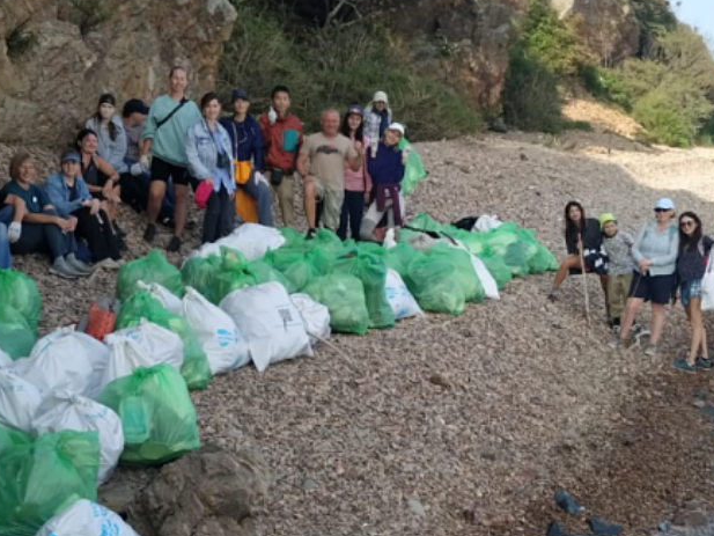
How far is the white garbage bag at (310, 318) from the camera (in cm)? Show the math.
Edge pixels: (302, 292), (324, 339)
Physical size ~ 36.9 cm
Size in pixels = sqrt((324 - 302)**2 + (339 - 292)**2) = 52 px
Focal length ~ 1090 px
Distance from the camera = focal length * physical size / size in pixels = 1090 * 36.9 / 52 = 773.5 cm
